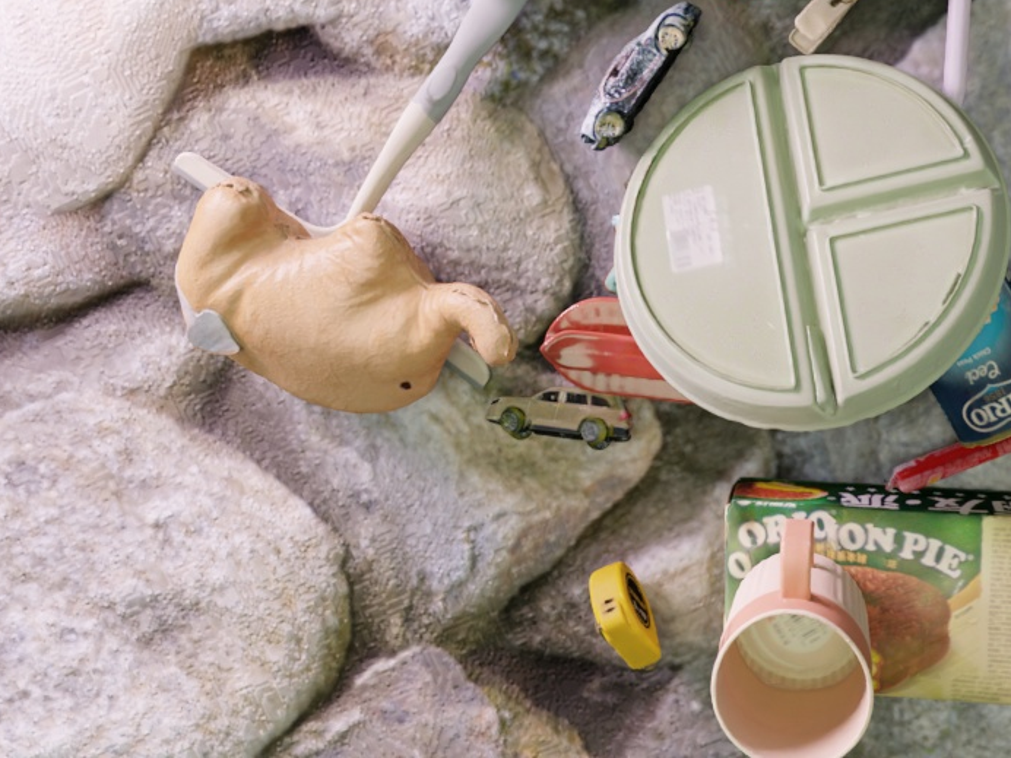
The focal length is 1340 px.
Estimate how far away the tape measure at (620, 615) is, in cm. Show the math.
Endpoints: (605, 566), (644, 670)
Real size ≈ 6.9 cm
Size in the image = √((644 - 605)² + (670 - 566)²) = 111 px
Distance = focal length × real size / size in the image = 1340 × 6.9 / 111 = 83.3 cm
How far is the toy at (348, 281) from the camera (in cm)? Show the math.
Endpoints: (179, 248), (514, 358)
Real size ≈ 21.0 cm
Size in the image = √((514 - 179)² + (358 - 248)²) = 353 px
Distance = focal length × real size / size in the image = 1340 × 21.0 / 353 = 79.7 cm
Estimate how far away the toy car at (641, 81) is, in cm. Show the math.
Endpoints: (687, 2), (590, 148)
Real size ≈ 10.5 cm
Size in the image = √((687 - 590)² + (148 - 2)²) = 175 px
Distance = focal length × real size / size in the image = 1340 × 10.5 / 175 = 80.4 cm
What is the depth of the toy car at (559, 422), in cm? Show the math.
Endpoints: (487, 407), (631, 426)
Real size ≈ 9.0 cm
Size in the image = √((631 - 487)² + (426 - 407)²) = 145 px
Distance = focal length × real size / size in the image = 1340 × 9.0 / 145 = 83.2 cm
